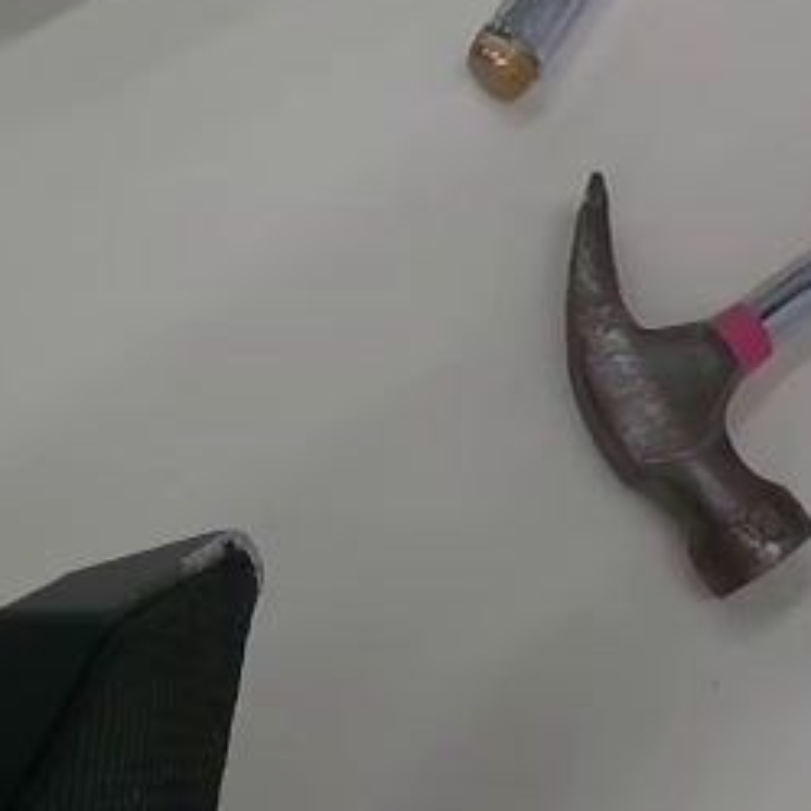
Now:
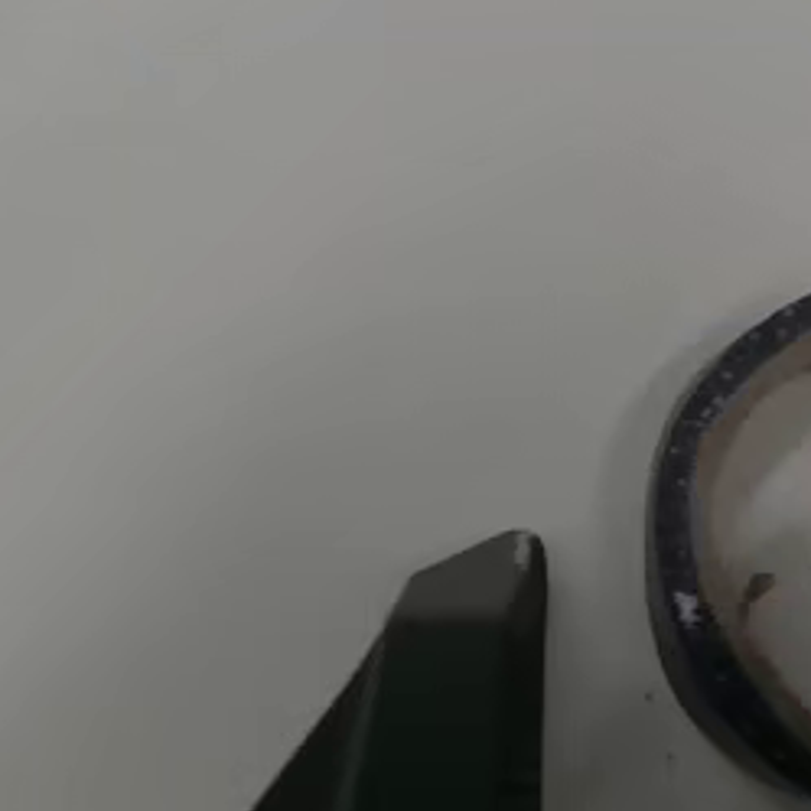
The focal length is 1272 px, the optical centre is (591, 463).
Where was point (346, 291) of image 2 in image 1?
out of view
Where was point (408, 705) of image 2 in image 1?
on the gripper
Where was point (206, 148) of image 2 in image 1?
out of view
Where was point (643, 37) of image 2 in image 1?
out of view
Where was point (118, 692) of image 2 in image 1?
out of view
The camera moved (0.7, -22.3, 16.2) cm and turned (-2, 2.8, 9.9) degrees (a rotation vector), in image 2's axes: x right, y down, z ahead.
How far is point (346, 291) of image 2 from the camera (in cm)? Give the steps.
Match in image 1: out of view, so can't triangulate
Depth by eye ≈ 11.4 cm
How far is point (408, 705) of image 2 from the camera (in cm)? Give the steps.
Match in image 1: it moves with the camera, so can't triangulate
Depth by eye ≈ 7.1 cm
